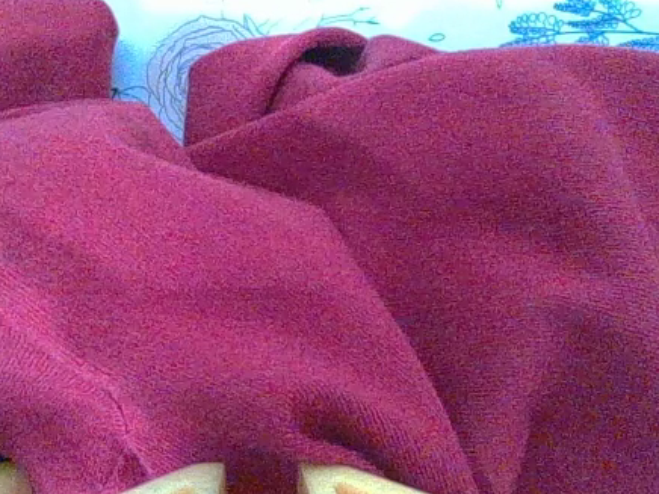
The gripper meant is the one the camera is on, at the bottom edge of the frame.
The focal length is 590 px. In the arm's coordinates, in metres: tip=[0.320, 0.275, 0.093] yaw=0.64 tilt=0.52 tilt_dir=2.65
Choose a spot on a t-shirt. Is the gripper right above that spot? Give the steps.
T-shirt: at (266, 293)
Where the gripper would land: (262, 488)
Error right in the image ≈ 0.000 m
Error up in the image ≈ 0.031 m
Image right, in the arm's axes = (cos(yaw), sin(yaw)) = (cos(0.64), sin(0.64)) = (0.802, 0.597)
Image up, in the arm's axes = (-sin(yaw), cos(yaw)) = (-0.597, 0.802)
Move = error right · image right + error up · image up = 0.000 · (0.802, 0.597) + 0.031 · (-0.597, 0.802) = (-0.019, 0.025) m
Goal = tip + move = (0.320, 0.275) + (-0.019, 0.025) = (0.301, 0.300) m
Distance to move = √((-0.019)² + 0.025²) = 0.031 m
Lined up (within 0.02 m)? 0.031 ≥ 0.02, so no
